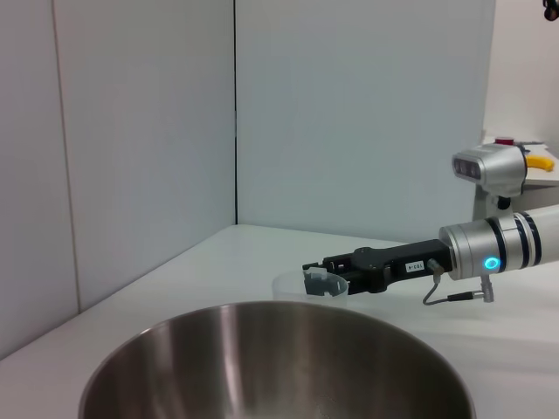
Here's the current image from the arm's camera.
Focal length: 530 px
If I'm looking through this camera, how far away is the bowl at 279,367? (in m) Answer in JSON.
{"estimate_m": 0.397}
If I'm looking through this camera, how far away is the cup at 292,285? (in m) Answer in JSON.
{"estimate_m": 0.510}
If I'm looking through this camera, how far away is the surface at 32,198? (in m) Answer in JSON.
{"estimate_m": 0.527}
